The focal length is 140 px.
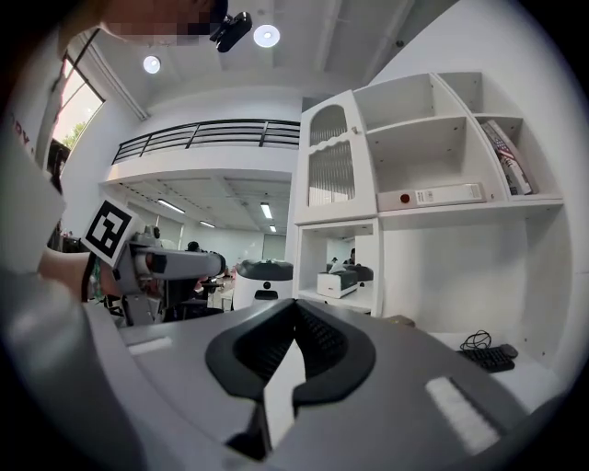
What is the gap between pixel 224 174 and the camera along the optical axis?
211.6cm

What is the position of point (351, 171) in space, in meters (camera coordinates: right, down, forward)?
(0.183, -0.205, 0.427)

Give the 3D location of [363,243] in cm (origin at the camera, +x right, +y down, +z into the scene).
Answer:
(75.3, 12.1, 145.5)

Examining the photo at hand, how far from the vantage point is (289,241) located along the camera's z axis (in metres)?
1.826

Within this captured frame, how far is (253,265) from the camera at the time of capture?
1018mm

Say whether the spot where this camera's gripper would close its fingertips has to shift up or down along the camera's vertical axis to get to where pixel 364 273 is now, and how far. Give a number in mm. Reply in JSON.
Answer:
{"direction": "down", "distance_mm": 300}

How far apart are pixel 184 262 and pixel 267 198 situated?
340.4 centimetres

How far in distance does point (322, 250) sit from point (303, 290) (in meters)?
0.229

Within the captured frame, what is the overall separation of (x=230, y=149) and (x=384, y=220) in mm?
2472

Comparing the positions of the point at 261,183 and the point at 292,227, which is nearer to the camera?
the point at 292,227

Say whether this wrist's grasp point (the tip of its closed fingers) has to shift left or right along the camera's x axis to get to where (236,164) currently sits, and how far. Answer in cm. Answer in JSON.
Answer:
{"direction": "left", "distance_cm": 91.8}

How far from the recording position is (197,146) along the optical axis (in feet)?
7.126

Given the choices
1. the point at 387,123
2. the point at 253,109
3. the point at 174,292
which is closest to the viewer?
the point at 174,292

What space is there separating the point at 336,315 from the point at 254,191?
132.73 inches

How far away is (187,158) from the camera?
1.930 metres

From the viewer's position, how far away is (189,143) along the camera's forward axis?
2.116m

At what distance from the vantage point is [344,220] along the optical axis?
425 millimetres

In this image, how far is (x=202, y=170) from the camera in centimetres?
197.6

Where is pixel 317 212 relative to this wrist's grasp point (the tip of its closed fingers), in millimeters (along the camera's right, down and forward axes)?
(82, -121, 369)

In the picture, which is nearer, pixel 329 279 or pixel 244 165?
pixel 329 279

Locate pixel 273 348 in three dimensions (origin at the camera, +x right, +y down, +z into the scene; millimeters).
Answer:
(-15, 78, 77)

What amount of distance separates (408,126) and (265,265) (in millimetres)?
1113

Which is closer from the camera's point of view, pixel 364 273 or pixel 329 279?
pixel 329 279

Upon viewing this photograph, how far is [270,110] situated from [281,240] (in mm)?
4261

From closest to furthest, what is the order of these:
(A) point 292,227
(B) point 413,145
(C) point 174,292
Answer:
(C) point 174,292 → (B) point 413,145 → (A) point 292,227

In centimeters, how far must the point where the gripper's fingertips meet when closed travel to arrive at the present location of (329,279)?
34.8

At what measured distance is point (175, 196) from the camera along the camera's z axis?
320.5 cm
